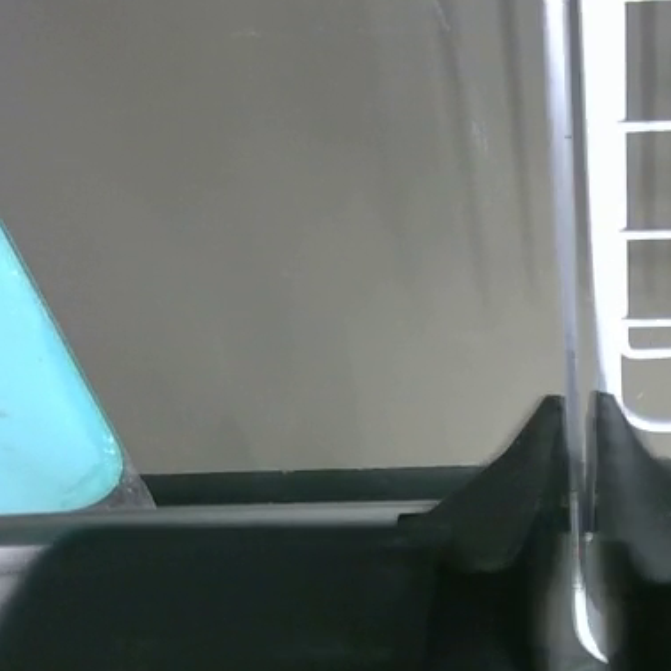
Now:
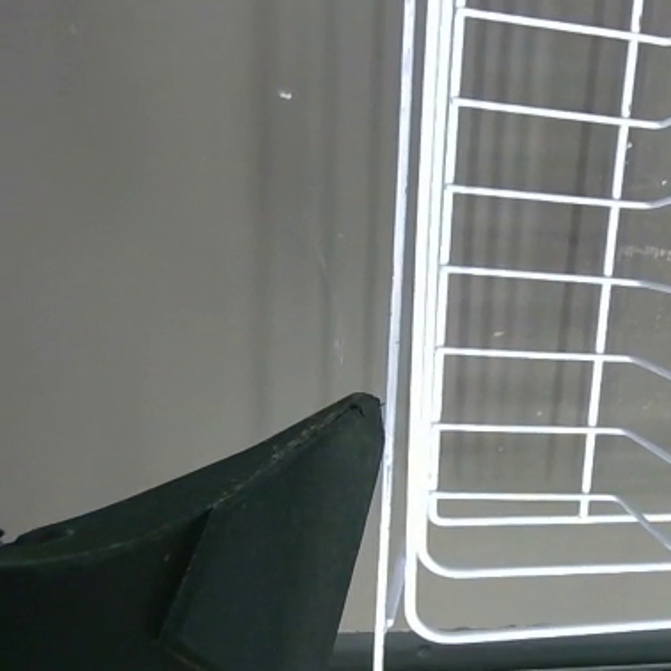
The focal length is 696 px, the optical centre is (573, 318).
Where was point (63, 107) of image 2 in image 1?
out of view
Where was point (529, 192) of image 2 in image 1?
out of view
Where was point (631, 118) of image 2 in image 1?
out of view
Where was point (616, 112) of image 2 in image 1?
out of view
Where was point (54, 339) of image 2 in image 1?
[134, 157]
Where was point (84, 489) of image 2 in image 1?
[220, 330]
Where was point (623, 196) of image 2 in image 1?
out of view
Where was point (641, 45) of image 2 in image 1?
out of view
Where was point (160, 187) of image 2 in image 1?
out of view
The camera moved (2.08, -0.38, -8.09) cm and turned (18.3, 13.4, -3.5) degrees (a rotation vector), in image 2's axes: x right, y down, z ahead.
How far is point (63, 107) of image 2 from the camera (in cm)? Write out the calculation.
Same point in image 1: out of view, so can't triangulate
Estimated depth ≈ 23.4 cm
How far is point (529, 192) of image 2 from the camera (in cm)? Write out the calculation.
Same point in image 1: out of view, so can't triangulate
Estimated depth ≈ 27.4 cm
